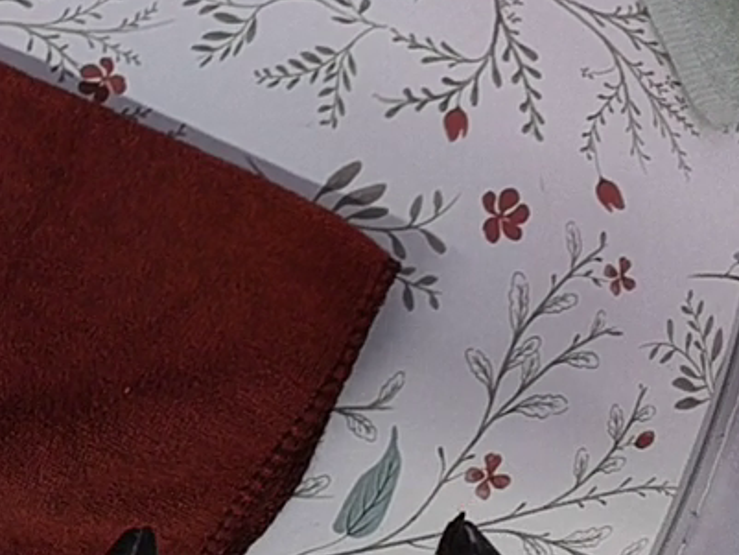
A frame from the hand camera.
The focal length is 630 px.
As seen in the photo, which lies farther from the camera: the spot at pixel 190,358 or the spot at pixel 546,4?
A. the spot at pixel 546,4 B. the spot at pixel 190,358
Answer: A
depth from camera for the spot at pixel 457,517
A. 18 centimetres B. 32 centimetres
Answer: A
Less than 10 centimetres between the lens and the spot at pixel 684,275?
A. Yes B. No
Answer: B
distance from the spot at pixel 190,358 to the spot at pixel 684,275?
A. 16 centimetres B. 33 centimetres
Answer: A
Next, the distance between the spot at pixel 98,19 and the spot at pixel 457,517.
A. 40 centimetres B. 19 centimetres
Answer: B
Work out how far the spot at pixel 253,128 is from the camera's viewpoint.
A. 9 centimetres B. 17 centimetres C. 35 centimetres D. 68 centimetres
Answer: B
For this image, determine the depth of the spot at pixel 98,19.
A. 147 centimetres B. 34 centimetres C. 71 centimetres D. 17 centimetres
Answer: D
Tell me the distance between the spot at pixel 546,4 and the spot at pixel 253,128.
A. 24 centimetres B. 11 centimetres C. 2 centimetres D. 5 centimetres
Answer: B
